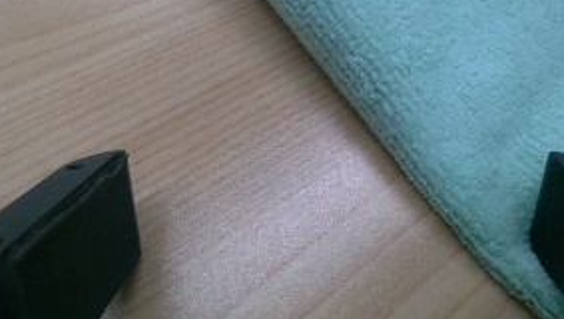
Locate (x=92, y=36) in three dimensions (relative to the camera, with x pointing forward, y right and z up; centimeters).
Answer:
(12.6, -5.3, 3.4)

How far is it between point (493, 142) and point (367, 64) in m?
0.033

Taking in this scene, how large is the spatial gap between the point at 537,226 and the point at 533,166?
0.015 metres

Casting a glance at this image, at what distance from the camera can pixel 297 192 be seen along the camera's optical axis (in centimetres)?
10.3

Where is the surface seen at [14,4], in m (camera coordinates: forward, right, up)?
(0.132, -0.078, 0.045)

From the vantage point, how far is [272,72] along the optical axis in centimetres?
11.9

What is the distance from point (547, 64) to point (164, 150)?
0.096 meters

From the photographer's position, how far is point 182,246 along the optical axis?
98mm

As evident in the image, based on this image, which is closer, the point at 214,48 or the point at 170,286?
the point at 170,286

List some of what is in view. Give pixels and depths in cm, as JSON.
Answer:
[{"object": "cloth", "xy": [523, 48], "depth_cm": 10.4}]

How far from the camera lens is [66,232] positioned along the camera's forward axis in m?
0.068

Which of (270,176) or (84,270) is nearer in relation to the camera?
(84,270)

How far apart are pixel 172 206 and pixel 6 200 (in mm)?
39

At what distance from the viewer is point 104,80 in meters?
0.119

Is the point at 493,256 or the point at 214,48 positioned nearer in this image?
the point at 493,256

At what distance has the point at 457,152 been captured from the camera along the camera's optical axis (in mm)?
91

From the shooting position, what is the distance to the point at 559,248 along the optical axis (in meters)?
0.077

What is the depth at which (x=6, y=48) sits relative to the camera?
4.90 inches
